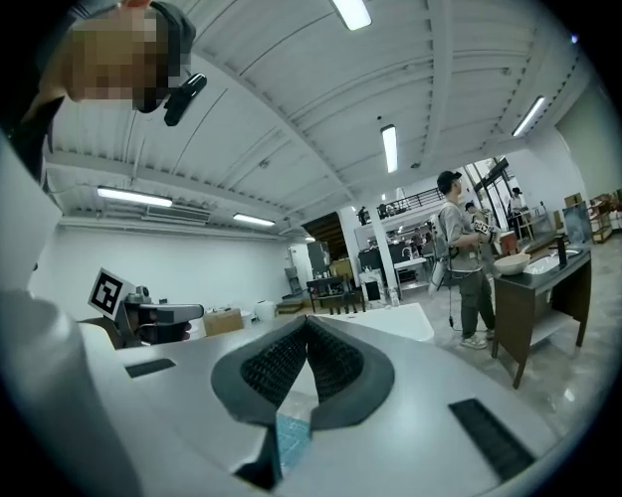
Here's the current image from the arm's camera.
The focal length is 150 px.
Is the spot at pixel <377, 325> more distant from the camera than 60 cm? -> Yes
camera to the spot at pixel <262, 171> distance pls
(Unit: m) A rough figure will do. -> Approximately 2.30 m
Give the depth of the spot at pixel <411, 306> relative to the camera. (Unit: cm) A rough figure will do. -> Approximately 133 cm
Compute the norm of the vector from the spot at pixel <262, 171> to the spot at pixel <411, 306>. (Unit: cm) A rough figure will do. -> Approximately 284 cm
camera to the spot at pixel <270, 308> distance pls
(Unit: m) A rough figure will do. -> Approximately 4.08 m
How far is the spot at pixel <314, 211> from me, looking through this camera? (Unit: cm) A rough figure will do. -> Approximately 455 cm
